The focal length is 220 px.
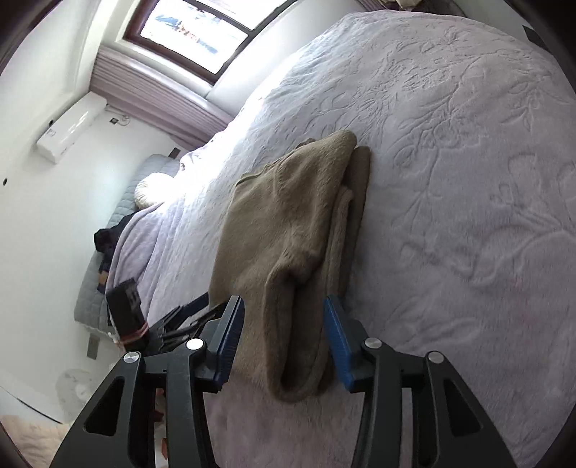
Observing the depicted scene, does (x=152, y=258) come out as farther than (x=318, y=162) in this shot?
Yes

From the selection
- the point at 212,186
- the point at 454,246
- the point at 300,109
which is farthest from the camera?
the point at 212,186

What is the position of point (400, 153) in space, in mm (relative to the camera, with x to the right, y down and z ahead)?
(93, -74, 146)

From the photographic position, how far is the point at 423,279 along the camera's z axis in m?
0.10

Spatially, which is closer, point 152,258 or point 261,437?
point 261,437

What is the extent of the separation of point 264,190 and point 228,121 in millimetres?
1950

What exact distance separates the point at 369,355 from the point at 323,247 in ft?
0.31

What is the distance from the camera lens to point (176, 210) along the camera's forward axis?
1.16 meters

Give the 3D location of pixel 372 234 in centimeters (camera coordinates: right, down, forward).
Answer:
(6.3, -1.0, 14.8)

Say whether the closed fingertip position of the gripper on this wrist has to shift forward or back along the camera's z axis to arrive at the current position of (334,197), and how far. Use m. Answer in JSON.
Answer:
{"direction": "forward", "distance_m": 0.036}

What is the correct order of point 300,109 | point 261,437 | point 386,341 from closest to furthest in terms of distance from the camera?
point 386,341 < point 261,437 < point 300,109

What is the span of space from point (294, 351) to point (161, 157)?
2.11 meters

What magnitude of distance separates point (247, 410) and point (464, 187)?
9.77 inches

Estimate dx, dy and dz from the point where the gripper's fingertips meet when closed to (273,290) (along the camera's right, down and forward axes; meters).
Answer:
(-0.007, -0.008, 0.019)

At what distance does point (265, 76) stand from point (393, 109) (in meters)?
1.77

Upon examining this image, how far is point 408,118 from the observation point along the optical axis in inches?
5.72

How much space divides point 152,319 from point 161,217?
0.67m

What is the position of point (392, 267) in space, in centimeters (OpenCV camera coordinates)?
(6.8, 1.2, 12.5)

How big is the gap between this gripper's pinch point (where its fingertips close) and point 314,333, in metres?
0.03

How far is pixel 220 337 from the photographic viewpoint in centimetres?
8.5

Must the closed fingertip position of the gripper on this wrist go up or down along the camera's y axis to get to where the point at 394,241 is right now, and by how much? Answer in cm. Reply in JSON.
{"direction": "up", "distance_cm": 4.0}

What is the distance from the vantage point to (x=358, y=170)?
0.17 metres

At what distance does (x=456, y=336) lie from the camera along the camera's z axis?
0.08 m

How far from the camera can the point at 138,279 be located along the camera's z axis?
99.4 centimetres

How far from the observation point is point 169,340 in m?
0.21

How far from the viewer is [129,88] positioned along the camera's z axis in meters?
1.33

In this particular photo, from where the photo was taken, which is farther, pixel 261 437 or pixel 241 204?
pixel 241 204
